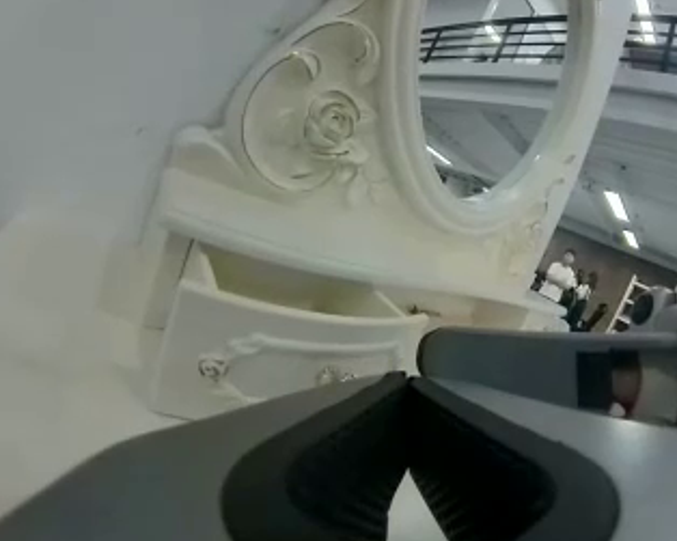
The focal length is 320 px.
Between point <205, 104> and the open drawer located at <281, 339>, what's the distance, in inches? Around 9.6 in.
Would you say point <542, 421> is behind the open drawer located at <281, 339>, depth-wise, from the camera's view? Nope.
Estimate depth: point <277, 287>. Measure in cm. Around 25.0 cm.
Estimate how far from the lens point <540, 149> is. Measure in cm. Around 56.1 cm.
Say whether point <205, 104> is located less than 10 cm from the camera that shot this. Nope.
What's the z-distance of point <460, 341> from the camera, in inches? Around 5.0 in.
